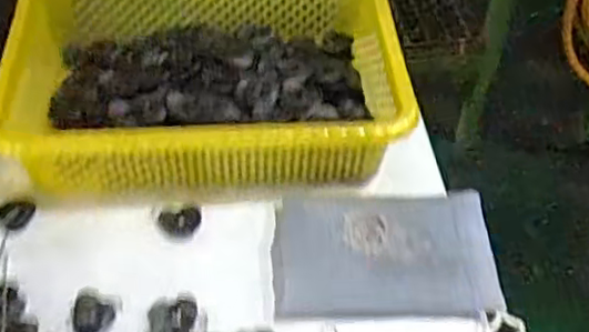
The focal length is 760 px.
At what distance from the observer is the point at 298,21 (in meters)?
0.80

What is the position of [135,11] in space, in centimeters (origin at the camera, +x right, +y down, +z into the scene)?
(-16.0, -15.5, 75.8)

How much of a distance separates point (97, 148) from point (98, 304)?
0.12 m

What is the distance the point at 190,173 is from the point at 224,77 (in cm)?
13.0

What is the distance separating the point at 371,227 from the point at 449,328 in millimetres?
98

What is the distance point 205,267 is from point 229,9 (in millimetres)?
291

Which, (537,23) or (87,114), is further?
(537,23)

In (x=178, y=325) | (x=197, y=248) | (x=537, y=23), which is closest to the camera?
(x=178, y=325)

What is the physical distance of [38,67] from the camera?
719 millimetres

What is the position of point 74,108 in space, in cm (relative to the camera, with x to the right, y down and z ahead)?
(-20.9, -5.5, 71.4)

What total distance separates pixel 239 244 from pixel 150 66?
0.698ft

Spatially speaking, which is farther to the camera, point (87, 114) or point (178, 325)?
point (87, 114)

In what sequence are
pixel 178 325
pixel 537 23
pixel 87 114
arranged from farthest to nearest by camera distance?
pixel 537 23
pixel 87 114
pixel 178 325

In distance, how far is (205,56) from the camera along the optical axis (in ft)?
2.42

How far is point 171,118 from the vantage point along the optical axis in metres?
0.72

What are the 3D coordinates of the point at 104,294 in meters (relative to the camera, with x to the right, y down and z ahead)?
(-0.147, 0.100, 0.583)

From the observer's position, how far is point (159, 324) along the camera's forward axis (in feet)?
1.88

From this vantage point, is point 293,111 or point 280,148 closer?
point 280,148

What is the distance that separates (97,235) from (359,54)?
34.5cm

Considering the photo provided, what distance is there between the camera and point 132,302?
58.5 centimetres

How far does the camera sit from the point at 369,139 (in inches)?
24.39

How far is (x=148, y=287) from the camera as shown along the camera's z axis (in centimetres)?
60.2

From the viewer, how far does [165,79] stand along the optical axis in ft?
2.42
